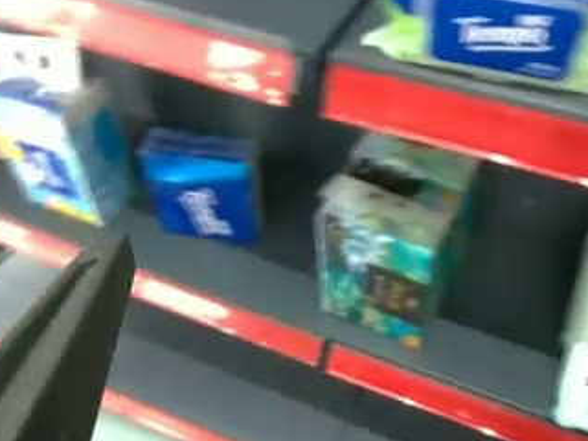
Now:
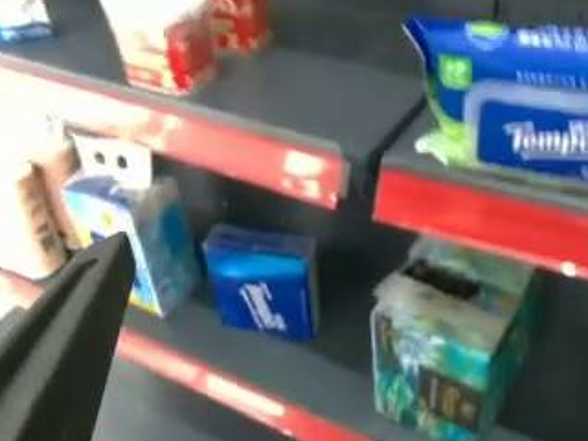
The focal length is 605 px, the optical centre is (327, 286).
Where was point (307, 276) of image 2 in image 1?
[251, 179]
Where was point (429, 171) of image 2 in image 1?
[378, 67]
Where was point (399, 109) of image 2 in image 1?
[345, 1]
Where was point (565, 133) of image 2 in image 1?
[513, 26]
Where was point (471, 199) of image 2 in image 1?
[419, 95]
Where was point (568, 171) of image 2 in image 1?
[515, 66]
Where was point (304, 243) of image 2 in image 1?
[246, 145]
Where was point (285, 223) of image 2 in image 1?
[223, 126]
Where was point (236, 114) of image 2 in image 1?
[175, 6]
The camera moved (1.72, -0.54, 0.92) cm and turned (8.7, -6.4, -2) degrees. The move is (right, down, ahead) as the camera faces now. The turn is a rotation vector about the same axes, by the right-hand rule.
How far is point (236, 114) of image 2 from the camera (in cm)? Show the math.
Match in image 1: (175, 6)
Lens distortion: small
Corrected for the turn = (175, 6) rotated by (-8.7, 6.4, 2) degrees = (259, 112)
Shift in x = 259 - 236 = 23 px
Pixels from centre = 259 - 327 = -68 px
Depth = (focal length · move right - pixels from centre · move ahead) / shift = (605 · 1.72 - (-68) · 0.92) / 23 = (1040.6 - (-62.56)) / 23 = 1103.16 / 23 = 48.0 cm
